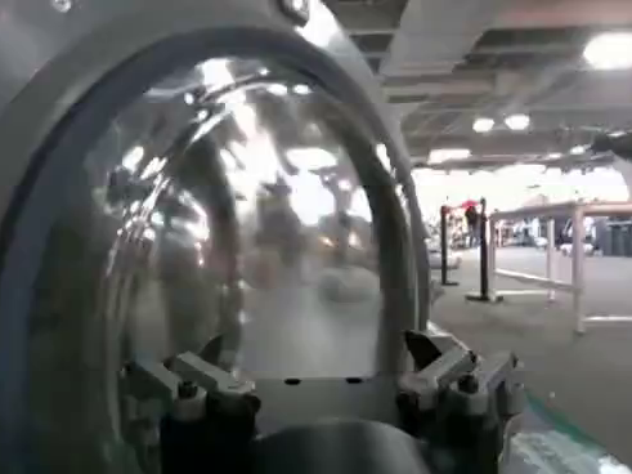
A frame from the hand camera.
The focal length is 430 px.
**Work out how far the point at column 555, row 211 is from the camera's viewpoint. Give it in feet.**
9.0 feet.

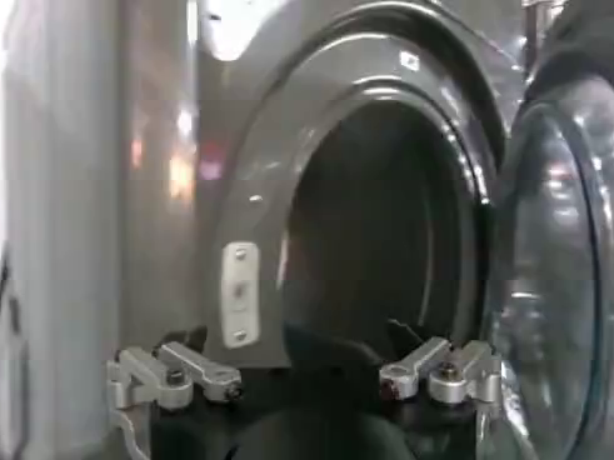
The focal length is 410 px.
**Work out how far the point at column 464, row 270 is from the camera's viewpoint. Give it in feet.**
2.4 feet.

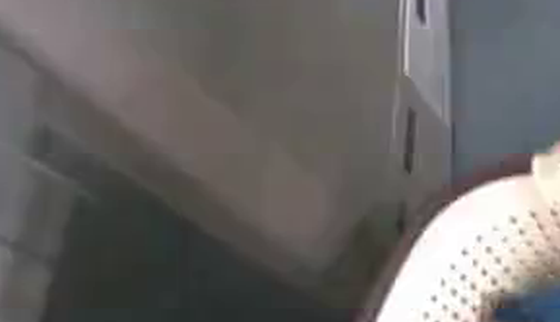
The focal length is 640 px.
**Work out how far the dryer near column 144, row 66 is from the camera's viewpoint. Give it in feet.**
1.3 feet.

